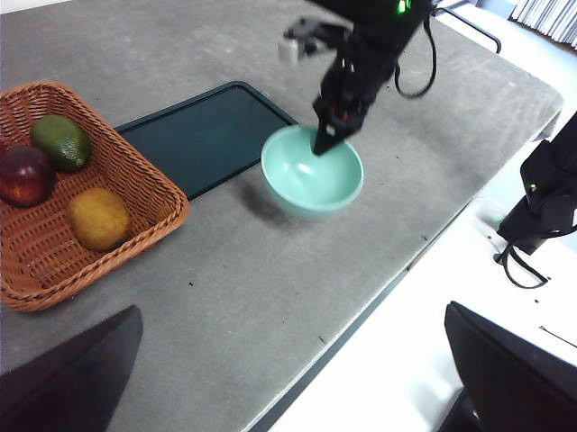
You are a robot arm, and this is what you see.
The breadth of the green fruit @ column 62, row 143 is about 0.049m.
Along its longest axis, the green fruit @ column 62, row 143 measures 0.074m.
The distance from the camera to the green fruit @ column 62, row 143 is 0.477m.
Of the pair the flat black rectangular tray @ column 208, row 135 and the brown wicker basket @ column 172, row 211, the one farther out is the flat black rectangular tray.
